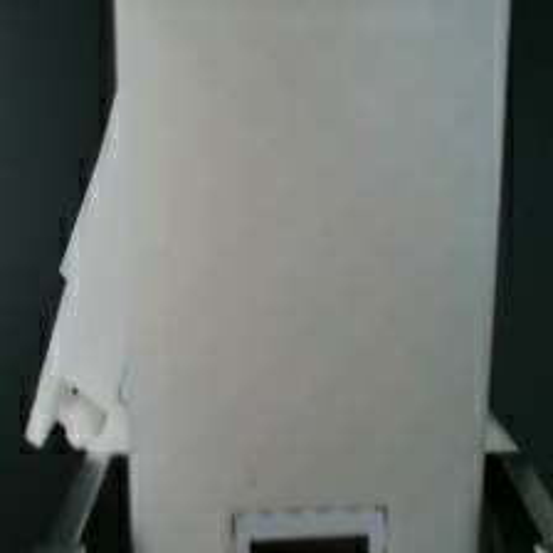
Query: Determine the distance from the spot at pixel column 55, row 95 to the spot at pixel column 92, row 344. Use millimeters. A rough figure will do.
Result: 148 mm
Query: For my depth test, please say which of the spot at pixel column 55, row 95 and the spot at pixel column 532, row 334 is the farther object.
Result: the spot at pixel column 532, row 334
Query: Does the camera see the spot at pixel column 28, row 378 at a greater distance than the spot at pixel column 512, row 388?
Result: no
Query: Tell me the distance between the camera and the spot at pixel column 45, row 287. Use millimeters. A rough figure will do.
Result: 221 mm
